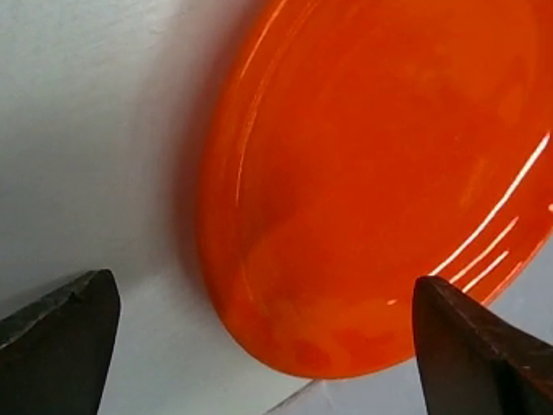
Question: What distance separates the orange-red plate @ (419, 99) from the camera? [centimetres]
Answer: about 17.6 centimetres

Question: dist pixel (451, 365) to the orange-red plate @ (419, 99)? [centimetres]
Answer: about 8.6 centimetres

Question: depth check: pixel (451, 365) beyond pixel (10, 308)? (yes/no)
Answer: no

